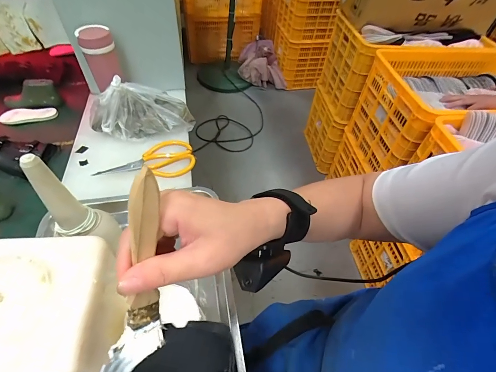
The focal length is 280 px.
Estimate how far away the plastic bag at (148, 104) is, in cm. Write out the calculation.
Edge pixels: (94, 97), (191, 130)
Physical span ≈ 22.3 cm
Span in pixels = sqrt((191 - 94)^2 + (130 - 97)^2) = 102 px
Depth = focal length * physical span / span in pixels = 280 * 22.3 / 102 = 61.2 cm
